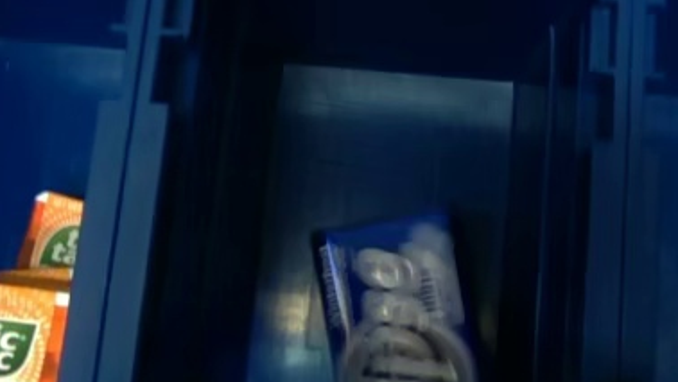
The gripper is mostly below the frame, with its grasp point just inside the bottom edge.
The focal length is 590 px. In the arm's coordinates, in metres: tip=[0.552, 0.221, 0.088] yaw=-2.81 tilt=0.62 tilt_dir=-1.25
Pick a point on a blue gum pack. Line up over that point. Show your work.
Blue gum pack: at (409, 364)
Where the gripper would land: (410, 345)
Offset right in the image ≈ 0.000 m
Offset up in the image ≈ -0.005 m
Image right, in the arm's axes = (cos(yaw), sin(yaw)) = (cos(-2.81), sin(-2.81)) = (-0.946, -0.326)
Image up, in the arm's axes = (-sin(yaw), cos(yaw)) = (0.326, -0.946)
Move = offset right · image right + offset up · image up = 0.000 · (-0.946, -0.326) + (-0.005) · (0.326, -0.946) = (-0.002, 0.005) m
Target = tip + move = (0.552, 0.221) + (-0.002, 0.005) = (0.550, 0.226) m
Distance to move = √((-0.002)² + 0.005²) = 0.005 m
Lined up already (within 0.02 m)? 0.005 < 0.02, so yes
